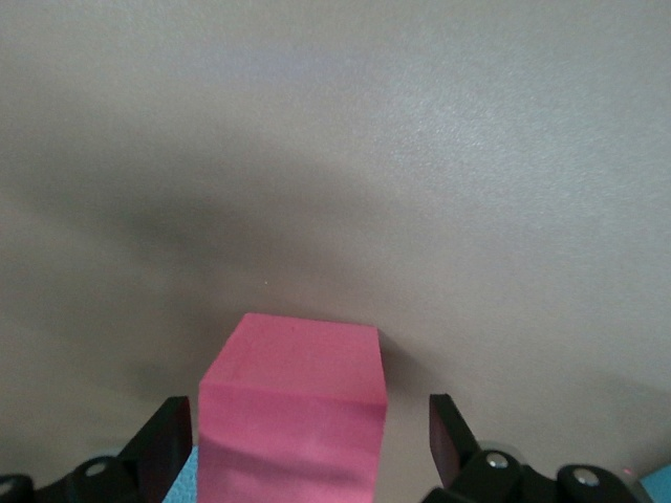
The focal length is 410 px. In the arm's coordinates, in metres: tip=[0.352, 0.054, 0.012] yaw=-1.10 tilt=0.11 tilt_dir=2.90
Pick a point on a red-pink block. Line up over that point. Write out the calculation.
Red-pink block: at (294, 414)
Where the gripper would land: (311, 400)
Offset right in the image ≈ 0.001 m
Offset up in the image ≈ 0.020 m, ignoring height (the point only appears below the landing spot because of the viewpoint)
Image right, in the arm's axes = (cos(yaw), sin(yaw)) = (cos(-1.10), sin(-1.10)) = (0.454, -0.891)
Image up, in the arm's axes = (-sin(yaw), cos(yaw)) = (0.891, 0.454)
Move = offset right * image right + offset up * image up = 0.001 * (0.454, -0.891) + 0.020 * (0.891, 0.454) = (0.018, 0.008) m
New position = tip + move = (0.352, 0.054) + (0.018, 0.008) = (0.370, 0.062) m
Distance to move = sqrt(0.018^2 + 0.008^2) = 0.01970 m
Lined up to begin with (within 0.02 m)? 0.01970 < 0.02, so yes
